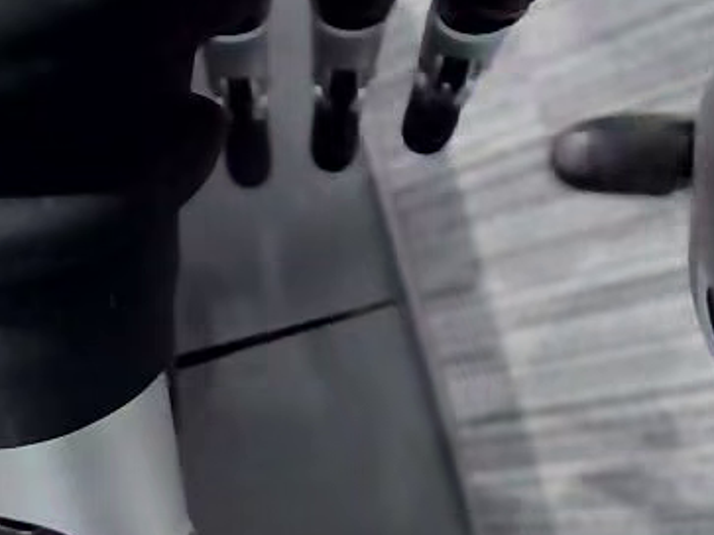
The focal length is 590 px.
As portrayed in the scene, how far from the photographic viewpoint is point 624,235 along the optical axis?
58.3cm

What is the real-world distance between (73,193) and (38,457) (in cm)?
4.3

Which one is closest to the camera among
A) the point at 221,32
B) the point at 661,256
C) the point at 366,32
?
the point at 221,32

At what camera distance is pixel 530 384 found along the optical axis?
2.067ft

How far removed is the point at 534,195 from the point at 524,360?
16.9 centimetres

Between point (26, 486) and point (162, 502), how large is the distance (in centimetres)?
3.1

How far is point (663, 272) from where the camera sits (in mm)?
572

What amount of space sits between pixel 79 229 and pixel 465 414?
2.076 ft

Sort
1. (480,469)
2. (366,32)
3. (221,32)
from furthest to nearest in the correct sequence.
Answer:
1. (480,469)
2. (366,32)
3. (221,32)

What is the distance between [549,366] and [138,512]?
0.563 metres

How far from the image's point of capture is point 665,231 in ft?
1.867

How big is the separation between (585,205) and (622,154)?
5.8cm

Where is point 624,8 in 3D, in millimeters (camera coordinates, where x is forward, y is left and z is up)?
(567, -246, 241)

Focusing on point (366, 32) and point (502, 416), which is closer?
point (366, 32)

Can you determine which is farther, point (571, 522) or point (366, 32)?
point (571, 522)

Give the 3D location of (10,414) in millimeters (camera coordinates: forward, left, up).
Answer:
(76, 46, -19)

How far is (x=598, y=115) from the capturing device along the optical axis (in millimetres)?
584

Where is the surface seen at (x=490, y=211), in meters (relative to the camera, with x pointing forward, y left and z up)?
(0.634, -0.139, 0.060)

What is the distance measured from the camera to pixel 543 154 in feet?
1.993

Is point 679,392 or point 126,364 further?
point 679,392

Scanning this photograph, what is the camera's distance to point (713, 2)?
53.9 centimetres

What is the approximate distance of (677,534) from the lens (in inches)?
23.00

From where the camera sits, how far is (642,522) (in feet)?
1.954
